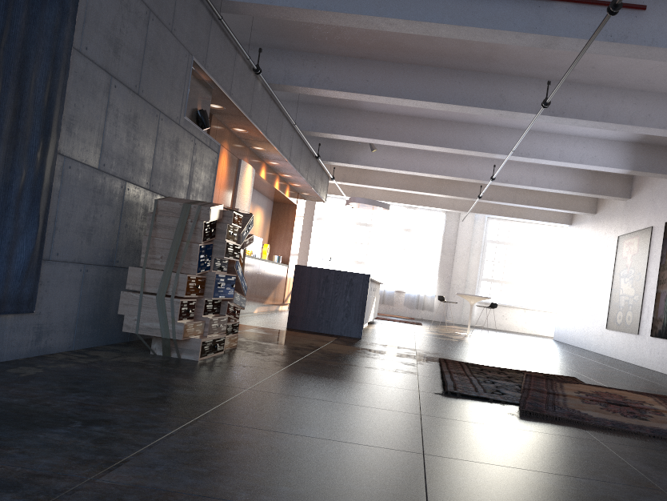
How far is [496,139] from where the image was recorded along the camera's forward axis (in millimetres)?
12749

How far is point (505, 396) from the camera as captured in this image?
222 inches

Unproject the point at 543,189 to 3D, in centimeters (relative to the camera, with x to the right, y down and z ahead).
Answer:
(466, -136, 1559)

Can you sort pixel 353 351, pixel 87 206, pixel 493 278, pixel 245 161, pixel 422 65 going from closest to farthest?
pixel 87 206 → pixel 353 351 → pixel 422 65 → pixel 245 161 → pixel 493 278

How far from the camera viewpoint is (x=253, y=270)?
12.8 metres

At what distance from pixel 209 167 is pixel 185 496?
597 cm

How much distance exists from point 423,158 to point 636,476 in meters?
12.8

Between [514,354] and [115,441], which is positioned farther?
[514,354]

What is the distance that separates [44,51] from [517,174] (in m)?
12.6

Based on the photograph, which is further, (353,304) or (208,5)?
(353,304)

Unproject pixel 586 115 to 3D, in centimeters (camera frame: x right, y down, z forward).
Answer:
(351, -187, 977)

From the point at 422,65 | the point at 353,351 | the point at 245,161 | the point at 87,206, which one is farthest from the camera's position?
the point at 245,161

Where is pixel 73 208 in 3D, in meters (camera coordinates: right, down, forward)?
(-1.79, -0.29, 4.98)

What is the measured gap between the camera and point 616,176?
15.3 meters

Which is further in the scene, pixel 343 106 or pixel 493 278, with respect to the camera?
pixel 493 278

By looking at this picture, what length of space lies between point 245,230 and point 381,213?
17.9m

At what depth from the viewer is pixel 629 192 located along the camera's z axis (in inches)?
600

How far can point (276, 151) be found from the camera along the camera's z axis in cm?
1142

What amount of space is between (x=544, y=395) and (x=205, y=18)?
4.84 meters

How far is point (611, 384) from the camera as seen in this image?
27.2ft

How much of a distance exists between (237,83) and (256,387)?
16.3 feet

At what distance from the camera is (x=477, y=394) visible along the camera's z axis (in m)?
5.47

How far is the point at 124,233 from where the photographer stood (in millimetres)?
5873
